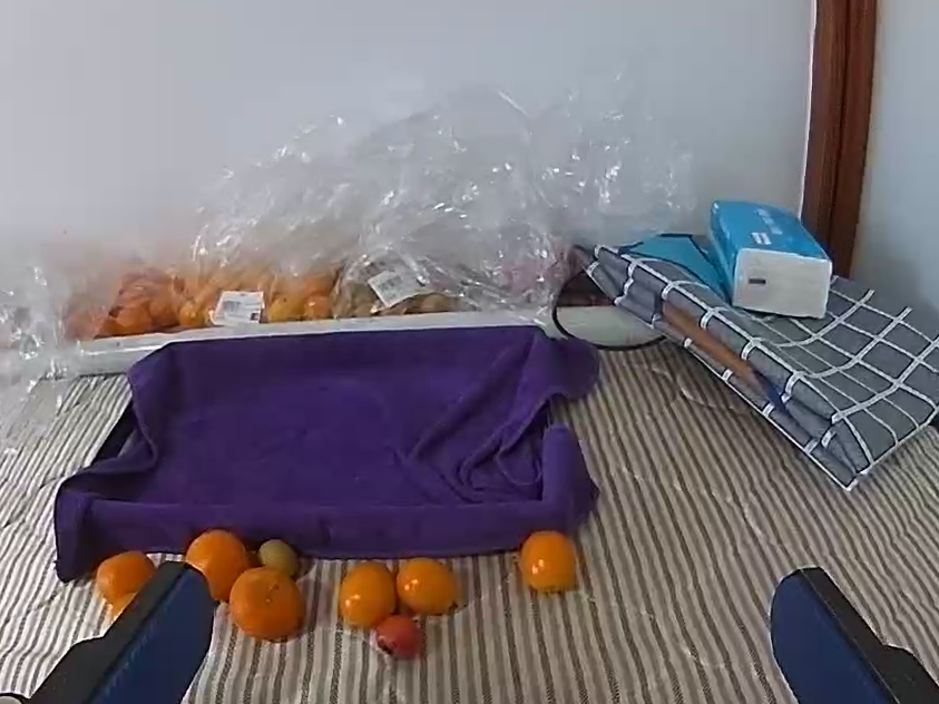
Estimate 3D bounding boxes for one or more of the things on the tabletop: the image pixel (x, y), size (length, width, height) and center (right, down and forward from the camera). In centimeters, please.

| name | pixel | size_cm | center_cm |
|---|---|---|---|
| orange fruit | [265, 604] | [3.7, 3.2, 3.3] | [-11.1, 14.3, 34.8] |
| orange fruit | [368, 594] | [3.1, 2.7, 2.4] | [-5.5, 13.8, 35.7] |
| orange fruit | [423, 586] | [3.0, 2.2, 2.6] | [-2.4, 13.3, 36.0] |
| orange fruit | [221, 556] | [2.9, 2.9, 3.7] | [-14.5, 12.9, 37.1] |
| orange fruit | [547, 559] | [3.0, 2.5, 2.6] | [4.4, 12.1, 37.0] |

